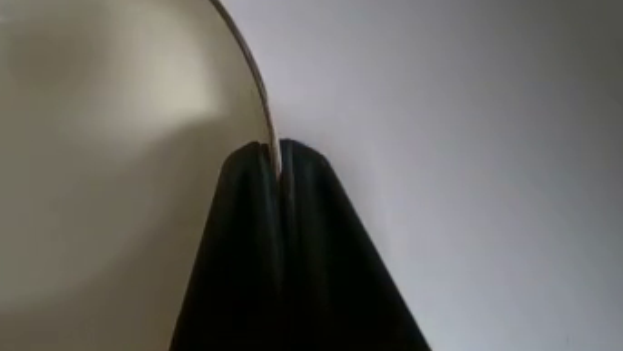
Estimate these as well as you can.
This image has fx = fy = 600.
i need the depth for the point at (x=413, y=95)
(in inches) 6.6
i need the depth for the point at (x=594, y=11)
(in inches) 6.8
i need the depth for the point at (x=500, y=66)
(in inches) 6.7
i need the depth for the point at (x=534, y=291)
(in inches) 6.6
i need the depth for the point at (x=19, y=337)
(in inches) 5.9
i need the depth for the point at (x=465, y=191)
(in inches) 6.6
